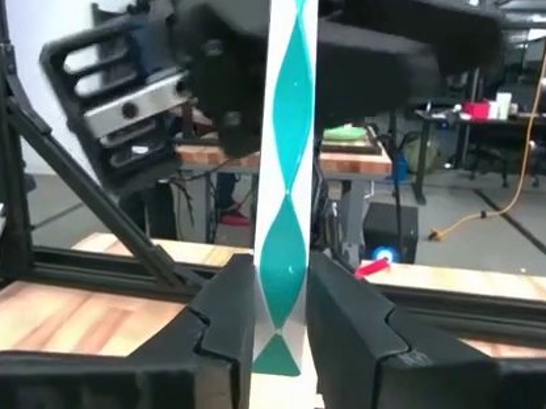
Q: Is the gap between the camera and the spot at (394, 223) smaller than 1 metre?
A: No.
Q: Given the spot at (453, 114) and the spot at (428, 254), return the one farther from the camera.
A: The spot at (453, 114).
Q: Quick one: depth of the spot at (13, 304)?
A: 0.48 metres.
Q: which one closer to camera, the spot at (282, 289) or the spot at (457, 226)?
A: The spot at (282, 289).
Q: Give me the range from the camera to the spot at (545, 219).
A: 3.52 metres.
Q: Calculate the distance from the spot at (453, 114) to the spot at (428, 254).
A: 1.51 metres.
